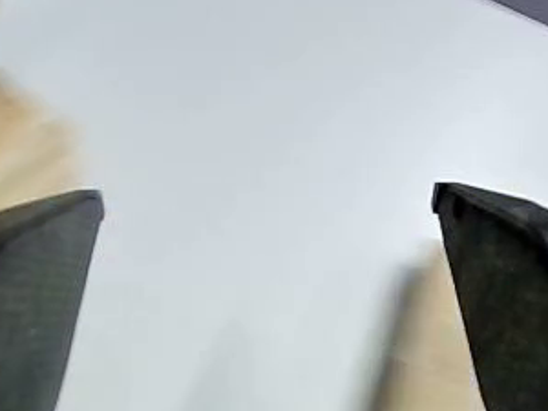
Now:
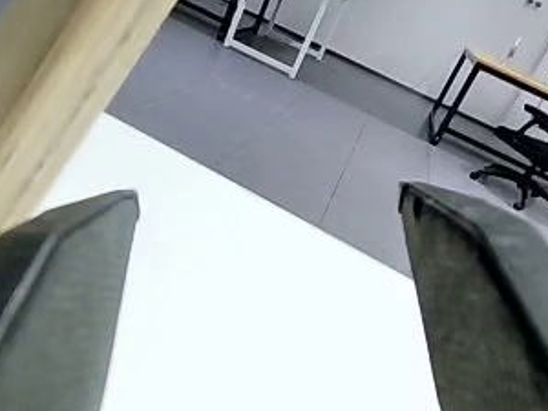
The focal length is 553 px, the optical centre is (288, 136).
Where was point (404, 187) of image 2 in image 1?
on the gripper
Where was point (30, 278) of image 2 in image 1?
on the gripper
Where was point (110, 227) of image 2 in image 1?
on the gripper
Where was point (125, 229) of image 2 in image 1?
on the gripper
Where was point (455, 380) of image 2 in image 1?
on the gripper
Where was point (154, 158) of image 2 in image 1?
out of view
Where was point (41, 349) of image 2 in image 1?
on the gripper
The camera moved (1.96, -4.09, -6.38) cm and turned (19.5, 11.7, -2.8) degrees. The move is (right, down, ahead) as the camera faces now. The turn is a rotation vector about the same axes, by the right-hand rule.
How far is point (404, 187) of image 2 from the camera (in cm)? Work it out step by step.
In image 1: it moves with the camera, so can't triangulate
Depth ≈ 10.1 cm
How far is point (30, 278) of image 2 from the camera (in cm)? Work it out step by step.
In image 1: it moves with the camera, so can't triangulate
Depth ≈ 6.6 cm
